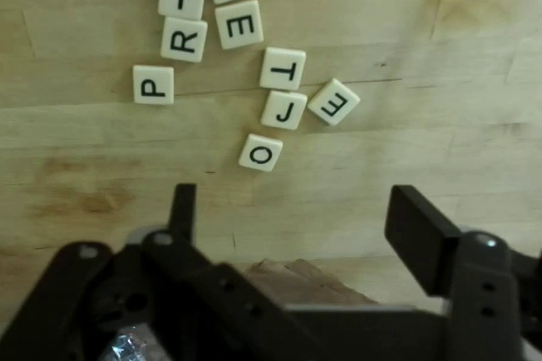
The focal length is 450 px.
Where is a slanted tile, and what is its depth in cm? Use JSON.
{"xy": [334, 101], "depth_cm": 21.7}
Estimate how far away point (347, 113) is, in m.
0.22
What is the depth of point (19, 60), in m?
0.21
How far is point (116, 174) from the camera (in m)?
0.24
